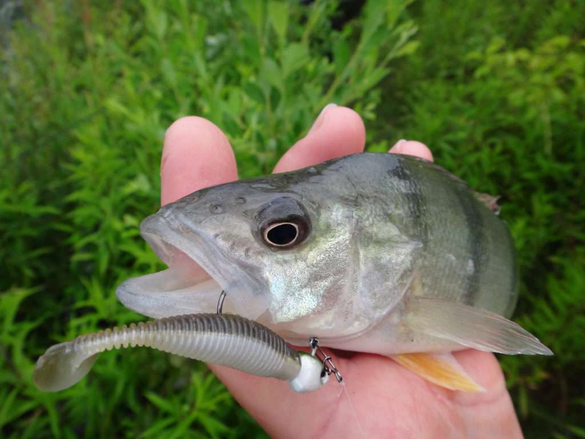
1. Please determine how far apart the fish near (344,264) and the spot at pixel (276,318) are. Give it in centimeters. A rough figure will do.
3 cm
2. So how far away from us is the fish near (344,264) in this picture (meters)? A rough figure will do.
0.16 m
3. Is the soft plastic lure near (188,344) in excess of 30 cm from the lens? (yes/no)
No
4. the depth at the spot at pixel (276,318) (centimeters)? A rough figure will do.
15 cm
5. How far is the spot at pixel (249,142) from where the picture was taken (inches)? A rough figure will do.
9 in
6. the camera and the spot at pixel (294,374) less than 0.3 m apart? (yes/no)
Yes
